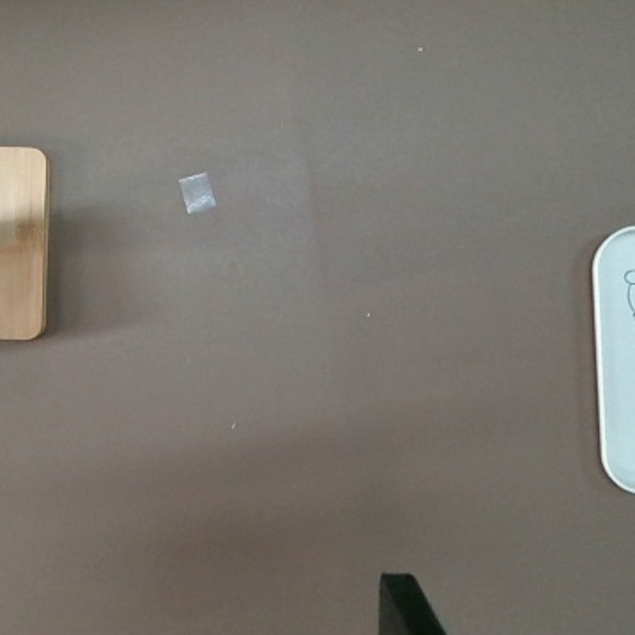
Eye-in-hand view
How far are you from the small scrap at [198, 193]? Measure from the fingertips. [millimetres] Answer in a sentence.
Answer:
Right now, the small scrap at [198, 193] is 444mm from the gripper tips.
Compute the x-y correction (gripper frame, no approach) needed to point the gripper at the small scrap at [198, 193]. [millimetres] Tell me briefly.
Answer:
Move 12mm to the left and 142mm up.
